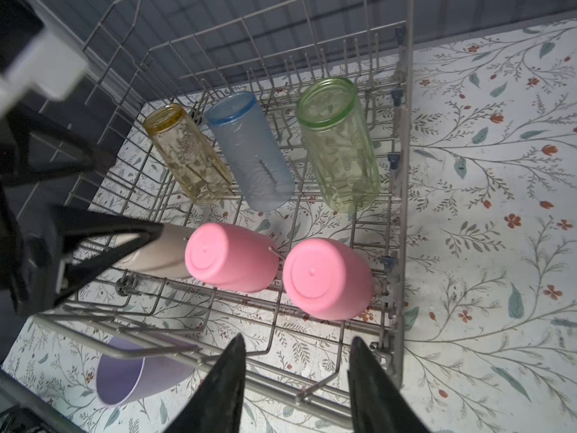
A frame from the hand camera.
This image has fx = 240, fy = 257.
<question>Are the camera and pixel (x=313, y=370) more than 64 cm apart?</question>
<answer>no</answer>
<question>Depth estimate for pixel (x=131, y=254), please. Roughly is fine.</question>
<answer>19 cm</answer>
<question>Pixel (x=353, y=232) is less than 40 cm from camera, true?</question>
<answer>yes</answer>
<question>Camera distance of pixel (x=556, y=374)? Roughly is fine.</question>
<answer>22 cm</answer>
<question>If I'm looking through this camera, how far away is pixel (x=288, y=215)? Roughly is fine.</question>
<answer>41 cm</answer>
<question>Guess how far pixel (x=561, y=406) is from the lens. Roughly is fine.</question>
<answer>21 cm</answer>
